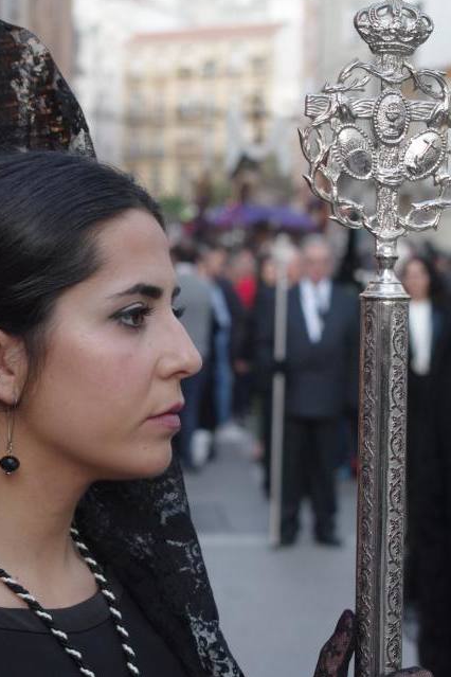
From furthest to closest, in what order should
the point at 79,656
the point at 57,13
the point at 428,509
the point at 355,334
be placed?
the point at 57,13, the point at 355,334, the point at 428,509, the point at 79,656

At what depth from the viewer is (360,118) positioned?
6.09ft

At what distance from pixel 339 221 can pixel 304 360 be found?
6954mm

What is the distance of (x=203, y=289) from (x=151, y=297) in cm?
927

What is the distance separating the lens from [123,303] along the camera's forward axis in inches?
70.3

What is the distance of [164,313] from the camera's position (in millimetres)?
1826

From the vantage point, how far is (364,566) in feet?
5.95

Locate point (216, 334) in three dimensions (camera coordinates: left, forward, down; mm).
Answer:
(79, 12477, -37)

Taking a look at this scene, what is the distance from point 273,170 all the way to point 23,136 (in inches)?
2071

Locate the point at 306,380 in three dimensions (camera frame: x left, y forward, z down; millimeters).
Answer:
(-498, 8778, 260)

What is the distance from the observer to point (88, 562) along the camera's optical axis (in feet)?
6.54

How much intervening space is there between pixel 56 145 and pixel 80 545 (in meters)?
0.56

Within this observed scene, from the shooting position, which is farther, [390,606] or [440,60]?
[440,60]

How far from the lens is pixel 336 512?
870 centimetres

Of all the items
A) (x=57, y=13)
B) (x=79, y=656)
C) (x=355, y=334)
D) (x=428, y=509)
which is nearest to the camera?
(x=79, y=656)

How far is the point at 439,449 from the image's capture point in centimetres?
364

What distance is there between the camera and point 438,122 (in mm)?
1871

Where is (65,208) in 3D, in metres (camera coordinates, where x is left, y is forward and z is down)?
(0.20, 1.80, -0.16)

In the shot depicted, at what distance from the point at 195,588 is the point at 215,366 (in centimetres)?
1053

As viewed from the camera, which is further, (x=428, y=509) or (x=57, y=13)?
(x=57, y=13)

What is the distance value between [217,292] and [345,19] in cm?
4473

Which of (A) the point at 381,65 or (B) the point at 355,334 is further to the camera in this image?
(B) the point at 355,334

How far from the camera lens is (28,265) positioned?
5.81ft
